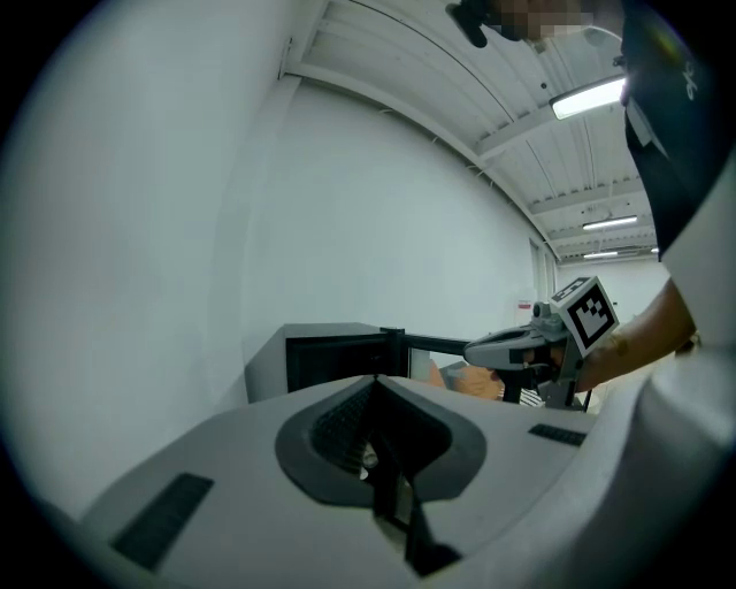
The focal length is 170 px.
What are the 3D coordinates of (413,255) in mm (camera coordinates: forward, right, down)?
(1139, 280, -238)

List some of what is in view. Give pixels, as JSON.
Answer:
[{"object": "ribbed white ceiling", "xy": [438, 69]}]

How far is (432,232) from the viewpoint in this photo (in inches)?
49.20

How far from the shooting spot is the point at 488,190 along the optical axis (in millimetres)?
1860

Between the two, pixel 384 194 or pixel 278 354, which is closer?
pixel 278 354

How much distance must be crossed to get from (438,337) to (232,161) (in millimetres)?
1154

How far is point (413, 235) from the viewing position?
1.152 m

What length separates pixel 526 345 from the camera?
0.159 meters

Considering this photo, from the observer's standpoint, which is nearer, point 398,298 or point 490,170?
point 398,298

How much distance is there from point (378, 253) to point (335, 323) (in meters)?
0.480

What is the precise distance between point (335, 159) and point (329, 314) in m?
0.931

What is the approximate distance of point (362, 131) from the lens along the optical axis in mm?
1010

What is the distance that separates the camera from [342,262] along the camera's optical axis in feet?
2.968

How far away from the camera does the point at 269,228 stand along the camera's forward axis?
736 mm

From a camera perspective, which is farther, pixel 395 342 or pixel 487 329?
pixel 487 329

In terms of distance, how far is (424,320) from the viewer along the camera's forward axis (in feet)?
3.810

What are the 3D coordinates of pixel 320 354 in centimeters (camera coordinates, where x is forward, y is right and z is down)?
(54.5, -17.1, 21.2)

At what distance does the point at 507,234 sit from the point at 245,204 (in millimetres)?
2883
